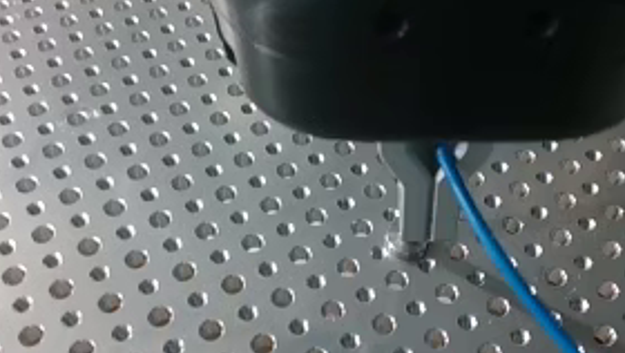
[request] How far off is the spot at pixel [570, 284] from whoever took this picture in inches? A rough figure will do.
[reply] 10 in
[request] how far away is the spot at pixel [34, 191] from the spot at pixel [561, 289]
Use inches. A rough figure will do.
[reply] 9 in
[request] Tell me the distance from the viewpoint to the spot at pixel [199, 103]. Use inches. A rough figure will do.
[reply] 13 in
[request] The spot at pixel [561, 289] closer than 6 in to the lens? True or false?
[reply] False
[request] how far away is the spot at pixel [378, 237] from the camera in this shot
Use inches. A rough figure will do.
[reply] 11 in
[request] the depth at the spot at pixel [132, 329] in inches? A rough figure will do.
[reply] 10 in
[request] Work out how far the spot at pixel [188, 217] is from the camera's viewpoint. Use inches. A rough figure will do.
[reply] 11 in
